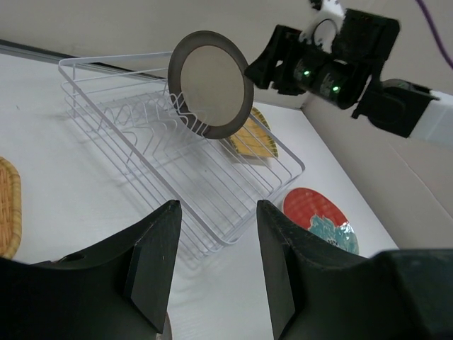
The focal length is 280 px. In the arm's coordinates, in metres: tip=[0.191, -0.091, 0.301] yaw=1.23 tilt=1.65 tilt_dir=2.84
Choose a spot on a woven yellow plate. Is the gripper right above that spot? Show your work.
Woven yellow plate: pixel (10, 180)
Spot straight below the gripper: (116, 336)
Gap right in the image ≈ -0.190 m
Gap up in the image ≈ 0.162 m
Image right, in the arm's axes = (cos(yaw), sin(yaw)) = (cos(1.23), sin(1.23)) = (0.334, 0.942)
Image up, in the arm's axes = (-sin(yaw), cos(yaw)) = (-0.942, 0.334)
Move = gap right × image right + gap up × image up = -0.190 × (0.334, 0.942) + 0.162 × (-0.942, 0.334) = (-0.216, -0.125) m
Target = tip + move = (0.191, -0.091) + (-0.216, -0.125) = (-0.025, -0.216) m
Distance to move = √((-0.216)² + (-0.125)²) = 0.250 m
Lined up (within 0.02 m)? 0.250 ≥ 0.02, so no
